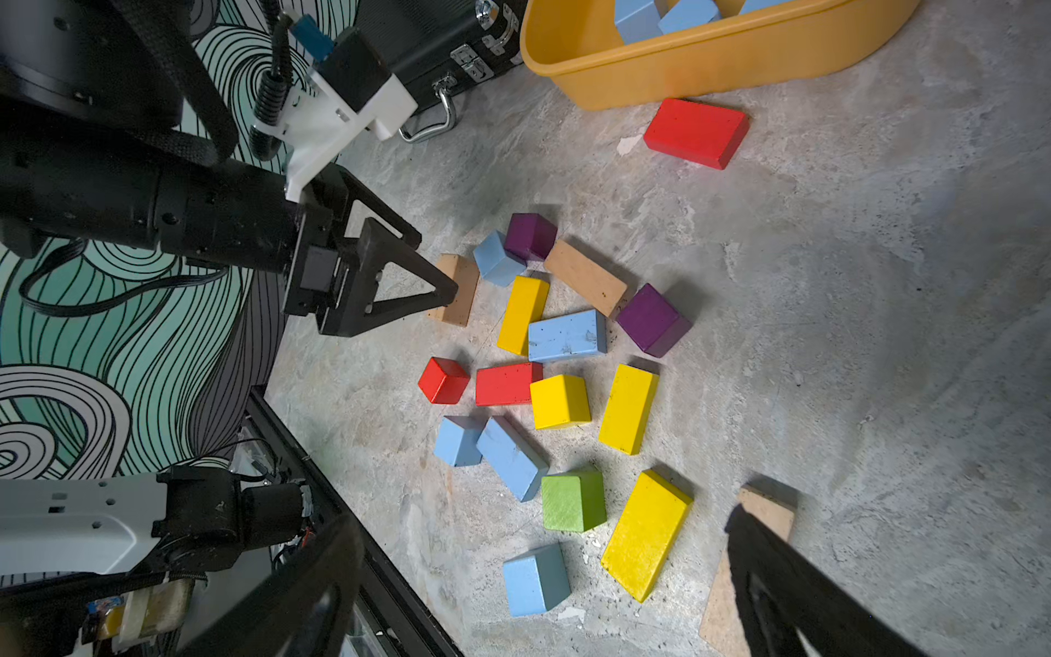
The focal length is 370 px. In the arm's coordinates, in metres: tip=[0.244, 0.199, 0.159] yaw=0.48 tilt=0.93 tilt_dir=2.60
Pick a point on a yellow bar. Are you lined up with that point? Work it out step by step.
Yellow bar: at (658, 505)
Going straight down, the gripper lands at: (688, 484)
Error right in the picture ≈ -0.013 m
Error up in the picture ≈ -0.010 m
Picture right, in the arm's axes = (cos(yaw), sin(yaw)) = (cos(0.48), sin(0.48)) = (0.887, 0.462)
Picture up, in the arm's axes = (-sin(yaw), cos(yaw)) = (-0.462, 0.887)
Move = error right · picture right + error up · picture up = -0.013 · (0.887, 0.462) + (-0.010) · (-0.462, 0.887) = (-0.007, -0.015) m
Goal = tip + move = (0.244, 0.199) + (-0.007, -0.015) = (0.237, 0.184) m
Length of the move = √((-0.007)² + (-0.015)²) = 0.017 m
Lined up (within 0.02 m)? 0.017 < 0.02, so yes
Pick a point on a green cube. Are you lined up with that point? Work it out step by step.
Green cube: at (575, 496)
Going straight down, the gripper lands at: (688, 484)
Error right in the picture ≈ -0.061 m
Error up in the picture ≈ -0.008 m
Picture right, in the arm's axes = (cos(yaw), sin(yaw)) = (cos(0.48), sin(0.48)) = (0.887, 0.462)
Picture up, in the arm's axes = (-sin(yaw), cos(yaw)) = (-0.462, 0.887)
Move = error right · picture right + error up · picture up = -0.061 · (0.887, 0.462) + (-0.008) · (-0.462, 0.887) = (-0.050, -0.035) m
Goal = tip + move = (0.244, 0.199) + (-0.050, -0.035) = (0.194, 0.164) m
Length of the move = √((-0.050)² + (-0.035)²) = 0.061 m
Lined up (within 0.02 m)? 0.061 ≥ 0.02, so no
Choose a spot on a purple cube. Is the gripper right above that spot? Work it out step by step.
Purple cube: at (654, 324)
Going straight down, the gripper lands at: (688, 484)
Error right in the picture ≈ -0.002 m
Error up in the picture ≈ 0.085 m
Picture right, in the arm's axes = (cos(yaw), sin(yaw)) = (cos(0.48), sin(0.48)) = (0.887, 0.462)
Picture up, in the arm's axes = (-sin(yaw), cos(yaw)) = (-0.462, 0.887)
Move = error right · picture right + error up · picture up = -0.002 · (0.887, 0.462) + 0.085 · (-0.462, 0.887) = (-0.041, 0.074) m
Goal = tip + move = (0.244, 0.199) + (-0.041, 0.074) = (0.203, 0.273) m
Length of the move = √((-0.041)² + 0.074²) = 0.085 m
Lined up (within 0.02 m)? 0.085 ≥ 0.02, so no
